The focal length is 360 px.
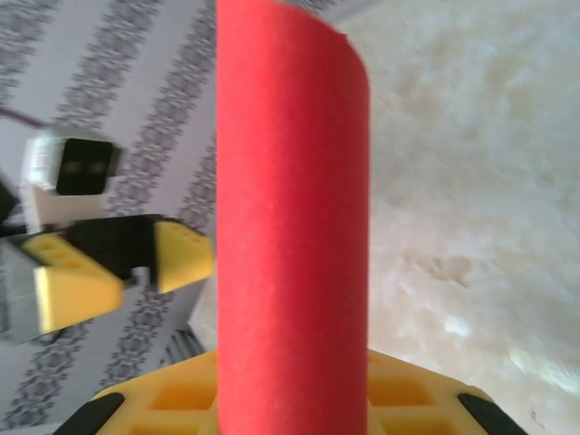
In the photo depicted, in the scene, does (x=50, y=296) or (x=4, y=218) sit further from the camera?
(x=4, y=218)

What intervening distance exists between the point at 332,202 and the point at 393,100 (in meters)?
0.493

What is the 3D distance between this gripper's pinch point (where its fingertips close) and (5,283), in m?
0.152

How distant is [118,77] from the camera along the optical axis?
2.152 feet

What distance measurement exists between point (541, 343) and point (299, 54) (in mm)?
296

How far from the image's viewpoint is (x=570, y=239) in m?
0.267

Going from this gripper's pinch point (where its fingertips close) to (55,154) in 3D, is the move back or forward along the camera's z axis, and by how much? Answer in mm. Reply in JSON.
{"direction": "forward", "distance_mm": 116}

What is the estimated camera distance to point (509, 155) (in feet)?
1.084

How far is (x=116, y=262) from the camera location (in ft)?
0.849

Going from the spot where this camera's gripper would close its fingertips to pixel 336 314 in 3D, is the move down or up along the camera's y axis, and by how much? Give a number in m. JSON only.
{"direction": "up", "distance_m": 0.022}

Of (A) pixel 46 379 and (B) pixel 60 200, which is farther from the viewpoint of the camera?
(A) pixel 46 379

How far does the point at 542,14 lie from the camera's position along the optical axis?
1.179 ft

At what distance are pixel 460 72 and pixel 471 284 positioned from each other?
25.6cm

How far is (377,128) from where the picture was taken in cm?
49.9

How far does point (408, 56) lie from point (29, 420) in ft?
3.032

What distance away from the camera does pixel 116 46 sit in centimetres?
64.8

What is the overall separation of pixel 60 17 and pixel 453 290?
0.740 metres

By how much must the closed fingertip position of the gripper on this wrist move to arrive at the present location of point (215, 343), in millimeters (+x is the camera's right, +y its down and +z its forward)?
(-129, 172, 513)

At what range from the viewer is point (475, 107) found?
1.250 ft

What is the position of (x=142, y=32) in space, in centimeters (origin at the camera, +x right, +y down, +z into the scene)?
(-27.7, -35.5, 66.3)

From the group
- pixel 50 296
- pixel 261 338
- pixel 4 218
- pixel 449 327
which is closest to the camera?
pixel 261 338

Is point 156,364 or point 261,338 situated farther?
point 156,364

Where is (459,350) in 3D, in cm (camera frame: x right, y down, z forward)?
(14.2, 10.9, 29.8)

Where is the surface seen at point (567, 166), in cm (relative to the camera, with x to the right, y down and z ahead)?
(22.7, -4.5, 28.8)

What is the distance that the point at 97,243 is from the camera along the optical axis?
0.243 m

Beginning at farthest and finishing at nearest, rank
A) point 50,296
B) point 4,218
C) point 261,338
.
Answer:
point 4,218, point 50,296, point 261,338

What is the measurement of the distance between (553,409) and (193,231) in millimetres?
280
